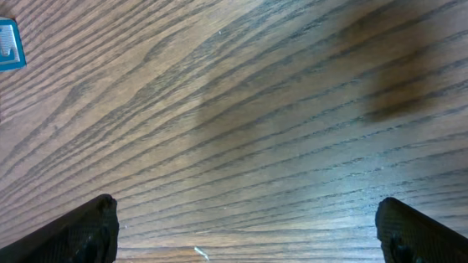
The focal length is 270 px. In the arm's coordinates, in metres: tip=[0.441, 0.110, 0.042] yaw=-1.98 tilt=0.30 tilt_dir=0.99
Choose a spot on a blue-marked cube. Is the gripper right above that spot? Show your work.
Blue-marked cube: pixel (6, 50)
Where the gripper would land: (281, 146)
Offset right in the picture ≈ -0.168 m
Offset up in the picture ≈ 0.041 m
Picture right, in the arm's axes = (cos(yaw), sin(yaw)) = (cos(-1.98), sin(-1.98)) = (-0.398, -0.917)
Picture up, in the arm's axes = (-sin(yaw), cos(yaw)) = (0.917, -0.398)
Move = offset right · picture right + offset up · picture up = -0.168 · (-0.398, -0.917) + 0.041 · (0.917, -0.398) = (0.104, 0.138) m
New position = tip + move = (0.441, 0.110) + (0.104, 0.138) = (0.545, 0.248) m
Distance to move = √(0.104² + 0.138²) = 0.173 m
Lined up (within 0.02 m)? 0.173 ≥ 0.02, so no
